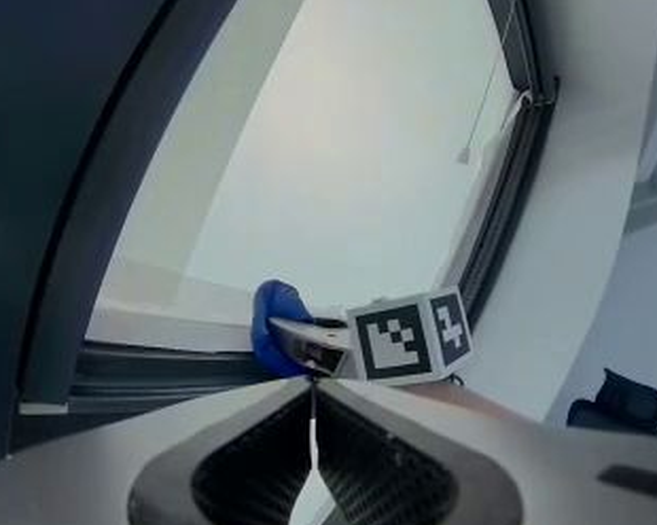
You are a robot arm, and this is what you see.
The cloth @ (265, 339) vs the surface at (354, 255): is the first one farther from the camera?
nope
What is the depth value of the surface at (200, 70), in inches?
8.7 inches
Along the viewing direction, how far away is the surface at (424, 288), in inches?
29.1 inches
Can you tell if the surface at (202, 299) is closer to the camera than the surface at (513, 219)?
yep
